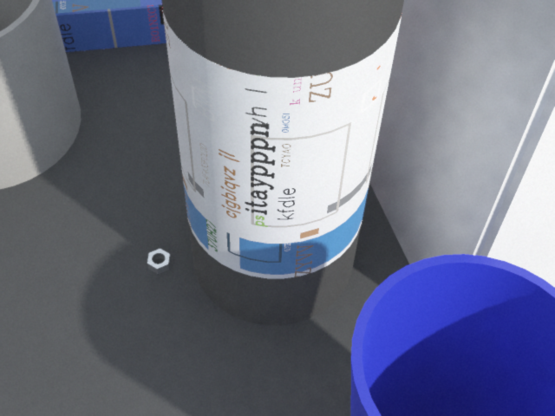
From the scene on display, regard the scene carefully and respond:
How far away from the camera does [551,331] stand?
231 mm

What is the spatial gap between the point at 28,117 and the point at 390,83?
169 millimetres

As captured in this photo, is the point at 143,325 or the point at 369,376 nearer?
the point at 369,376

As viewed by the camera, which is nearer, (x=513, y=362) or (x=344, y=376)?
(x=513, y=362)

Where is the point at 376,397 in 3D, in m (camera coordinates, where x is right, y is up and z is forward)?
(0.036, -0.069, 0.275)

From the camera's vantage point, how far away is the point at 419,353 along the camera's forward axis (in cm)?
26.7

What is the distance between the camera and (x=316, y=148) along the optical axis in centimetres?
24.5

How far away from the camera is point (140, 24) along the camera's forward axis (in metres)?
0.433

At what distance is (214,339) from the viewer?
1.094 feet

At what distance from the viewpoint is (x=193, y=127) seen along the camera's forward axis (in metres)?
0.254

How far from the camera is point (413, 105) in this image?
313mm

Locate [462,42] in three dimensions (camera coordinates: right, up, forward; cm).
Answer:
(6.3, 5.7, 26.0)

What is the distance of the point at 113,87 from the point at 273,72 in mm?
229

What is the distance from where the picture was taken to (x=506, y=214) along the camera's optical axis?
26.5 centimetres

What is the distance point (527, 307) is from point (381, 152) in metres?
0.142

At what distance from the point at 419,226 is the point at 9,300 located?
0.186m

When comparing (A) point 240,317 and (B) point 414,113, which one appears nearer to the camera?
(B) point 414,113
